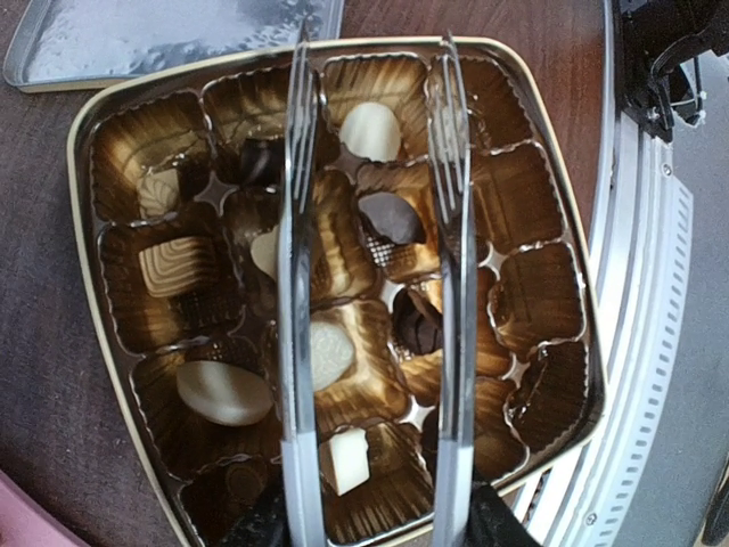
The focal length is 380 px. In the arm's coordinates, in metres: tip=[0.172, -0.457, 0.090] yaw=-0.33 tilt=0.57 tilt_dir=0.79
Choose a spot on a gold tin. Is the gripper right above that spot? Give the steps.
Gold tin: pixel (175, 148)
Spot straight below the gripper: (345, 432)
Gap right in the image ≈ -0.069 m
Gap up in the image ≈ 0.109 m
Image right, in the arm's axes = (cos(yaw), sin(yaw)) = (cos(-0.33), sin(-0.33)) = (0.946, -0.324)
Image up, in the arm's axes = (-sin(yaw), cos(yaw)) = (0.324, 0.946)
Move = gap right * image right + gap up * image up = -0.069 * (0.946, -0.324) + 0.109 * (0.324, 0.946) = (-0.030, 0.125) m
Target = tip + move = (0.172, -0.457) + (-0.030, 0.125) = (0.142, -0.332) m
Distance to move = sqrt((-0.030)^2 + 0.125^2) = 0.129 m
Lined up (within 0.02 m)? 0.129 >= 0.02, so no
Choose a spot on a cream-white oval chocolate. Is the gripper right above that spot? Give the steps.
Cream-white oval chocolate: pixel (226, 393)
Spot straight below the gripper: (345, 432)
Gap right in the image ≈ -0.044 m
Gap up in the image ≈ 0.014 m
Image right, in the arm's axes = (cos(yaw), sin(yaw)) = (cos(-0.33), sin(-0.33)) = (0.946, -0.324)
Image up, in the arm's axes = (-sin(yaw), cos(yaw)) = (0.324, 0.946)
Move = gap right * image right + gap up * image up = -0.044 * (0.946, -0.324) + 0.014 * (0.324, 0.946) = (-0.037, 0.027) m
Target = tip + move = (0.172, -0.457) + (-0.037, 0.027) = (0.135, -0.430) m
Distance to move = sqrt((-0.037)^2 + 0.027^2) = 0.046 m
Lined up (within 0.02 m)? 0.046 >= 0.02, so no
